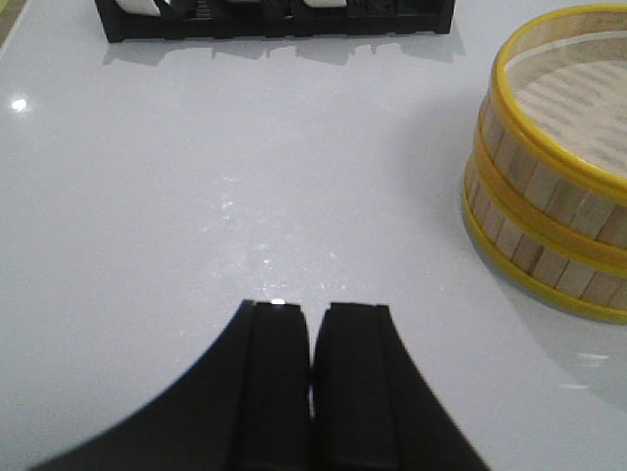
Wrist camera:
I want to know how far the point at [206, 114] is from the camera. Tell me briefly.
Depth: 563 millimeters.
depth from camera for the point at [548, 308]
Tell me briefly.
419 millimeters.
Find the distance between the point at [581, 375] and the camera. Tell me briefly.
The point at [581, 375] sits about 386 millimeters away.
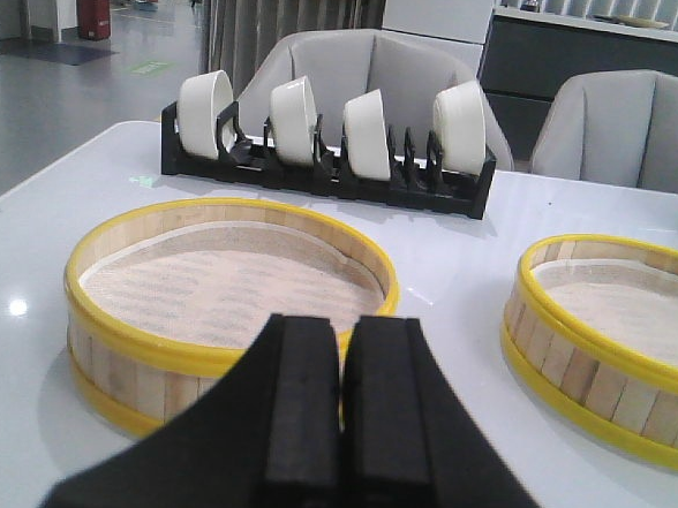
I want to know how far the point at [415, 93] is from the camera. Tell me briefly.
Depth: 1014 millimeters.
depth from camera for the point at [182, 152]
Tell me briefly.
691 millimeters.
Find the distance between the point at [309, 397] and the camera. Tell me briefly.
The point at [309, 397] sits about 88 millimeters away.
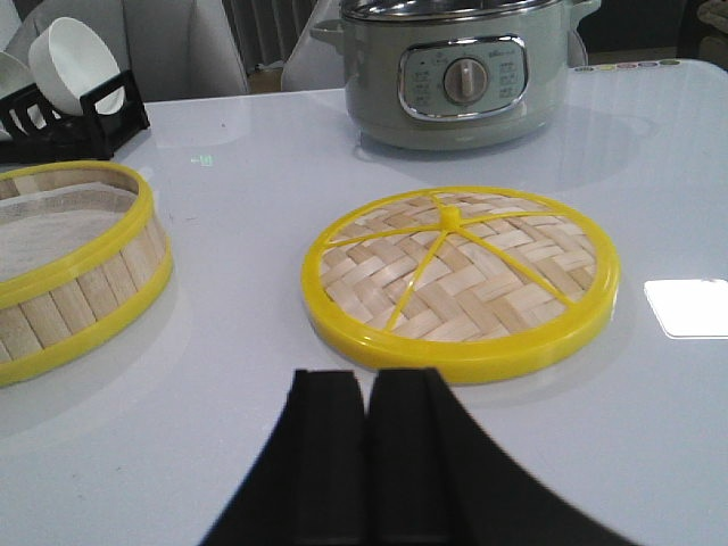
I want to know how far the point at [377, 54] is from the camera. Tell me briefly.
Depth: 550 millimeters.
depth from camera for the point at [553, 241]
Tell me briefly.
387 millimeters.
Find the distance between the point at [29, 355] and the camera. Tell me briefly.
The point at [29, 355] sits about 365 millimeters away.
